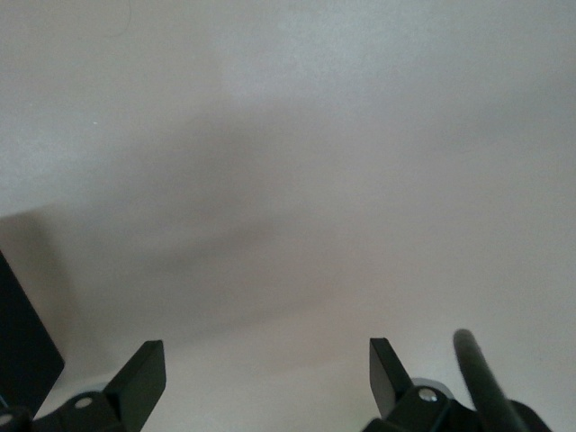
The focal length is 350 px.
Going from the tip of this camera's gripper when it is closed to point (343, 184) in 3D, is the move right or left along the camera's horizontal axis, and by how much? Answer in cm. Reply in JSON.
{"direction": "right", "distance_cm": 7.5}

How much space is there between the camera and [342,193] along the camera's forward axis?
425mm

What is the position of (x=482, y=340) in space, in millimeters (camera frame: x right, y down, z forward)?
(284, 182, 510)

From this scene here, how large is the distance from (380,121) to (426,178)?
92mm

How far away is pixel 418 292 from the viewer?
477 mm

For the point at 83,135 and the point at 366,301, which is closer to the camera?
the point at 83,135

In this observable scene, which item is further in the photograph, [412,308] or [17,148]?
[412,308]

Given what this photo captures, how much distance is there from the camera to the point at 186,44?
36.3 centimetres

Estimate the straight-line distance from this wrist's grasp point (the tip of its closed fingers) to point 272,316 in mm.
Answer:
328

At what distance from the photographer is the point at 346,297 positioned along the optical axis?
47.6cm

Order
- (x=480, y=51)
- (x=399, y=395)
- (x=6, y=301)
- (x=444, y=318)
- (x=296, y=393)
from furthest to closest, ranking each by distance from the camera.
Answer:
(x=296, y=393), (x=444, y=318), (x=6, y=301), (x=480, y=51), (x=399, y=395)

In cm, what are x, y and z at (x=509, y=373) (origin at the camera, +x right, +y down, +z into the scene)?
(34.1, 24.3, 53.5)

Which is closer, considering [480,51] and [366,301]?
[480,51]

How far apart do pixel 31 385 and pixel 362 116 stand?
51.4 centimetres

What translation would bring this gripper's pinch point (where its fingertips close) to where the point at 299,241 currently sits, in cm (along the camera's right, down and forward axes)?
(2.2, -2.9, 28.1)

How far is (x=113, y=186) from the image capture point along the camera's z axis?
0.413m

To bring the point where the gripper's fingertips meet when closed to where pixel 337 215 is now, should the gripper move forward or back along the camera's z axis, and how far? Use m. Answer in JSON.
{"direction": "forward", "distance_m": 0.271}

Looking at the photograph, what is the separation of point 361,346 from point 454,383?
0.172 meters

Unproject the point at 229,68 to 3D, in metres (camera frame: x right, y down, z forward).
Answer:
(-0.065, -0.160, 0.373)

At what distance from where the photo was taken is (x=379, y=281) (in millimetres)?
470

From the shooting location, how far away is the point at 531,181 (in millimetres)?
427

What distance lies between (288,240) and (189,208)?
0.423ft

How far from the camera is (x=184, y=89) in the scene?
0.379 meters

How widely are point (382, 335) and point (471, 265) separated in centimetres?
15.6

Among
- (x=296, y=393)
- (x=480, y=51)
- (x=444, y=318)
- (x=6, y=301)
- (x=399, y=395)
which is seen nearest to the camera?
(x=399, y=395)

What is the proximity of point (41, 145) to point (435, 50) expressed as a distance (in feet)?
1.480

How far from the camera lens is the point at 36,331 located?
448mm
